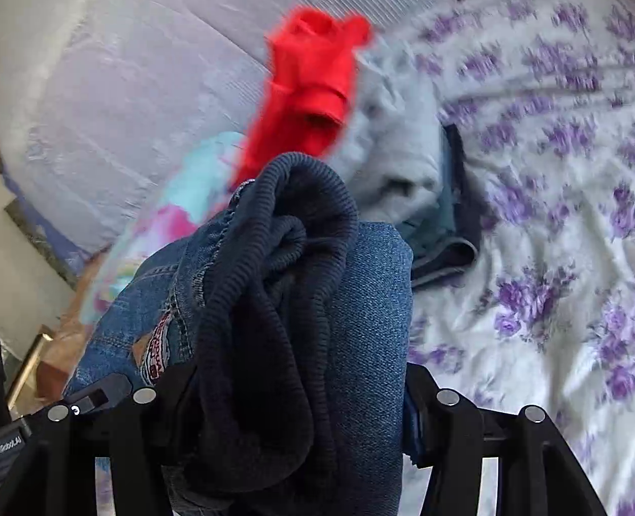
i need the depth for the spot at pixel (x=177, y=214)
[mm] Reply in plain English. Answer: Estimated at 447 millimeters.
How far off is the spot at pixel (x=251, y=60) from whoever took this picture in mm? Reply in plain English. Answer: That's 462 millimeters.
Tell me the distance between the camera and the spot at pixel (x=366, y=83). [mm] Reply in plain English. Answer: Somewhere near 157 millimeters.
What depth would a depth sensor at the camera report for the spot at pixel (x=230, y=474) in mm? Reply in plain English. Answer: 68 millimeters, roughly.
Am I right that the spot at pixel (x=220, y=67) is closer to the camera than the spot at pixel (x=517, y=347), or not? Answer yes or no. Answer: no
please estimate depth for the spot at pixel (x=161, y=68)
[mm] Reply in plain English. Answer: Estimated at 477 millimeters.
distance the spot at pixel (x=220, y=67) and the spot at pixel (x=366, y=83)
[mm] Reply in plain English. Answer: About 452 millimeters.
